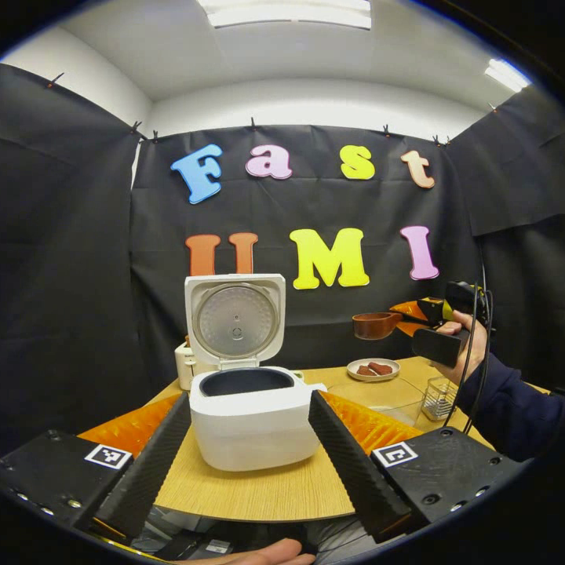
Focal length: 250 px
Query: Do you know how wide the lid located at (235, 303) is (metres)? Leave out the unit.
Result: 0.218
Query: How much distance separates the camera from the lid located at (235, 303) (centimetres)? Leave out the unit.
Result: 54.1
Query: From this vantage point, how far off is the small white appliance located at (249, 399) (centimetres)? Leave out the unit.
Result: 32.0
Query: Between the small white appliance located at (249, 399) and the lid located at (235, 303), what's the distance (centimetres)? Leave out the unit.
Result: 26.3
